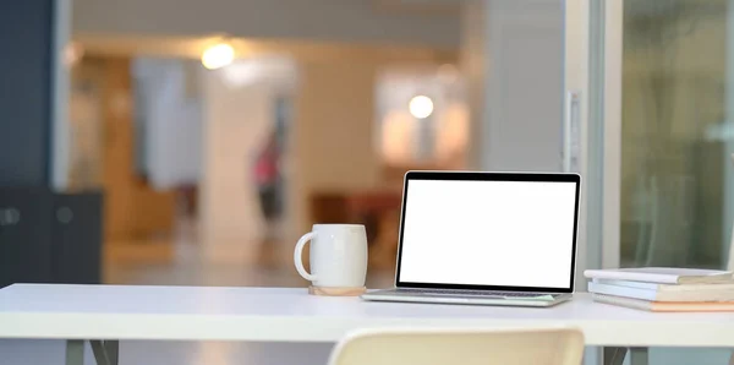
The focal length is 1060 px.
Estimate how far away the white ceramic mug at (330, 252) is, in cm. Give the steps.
Opposite edges: (293, 255), (368, 255)
Real span ≈ 15.8 cm
Span in pixels = 368 - 293 = 75 px
Distance from the camera = focal length * real span / span in pixels = 1060 * 15.8 / 75 = 223.3 cm
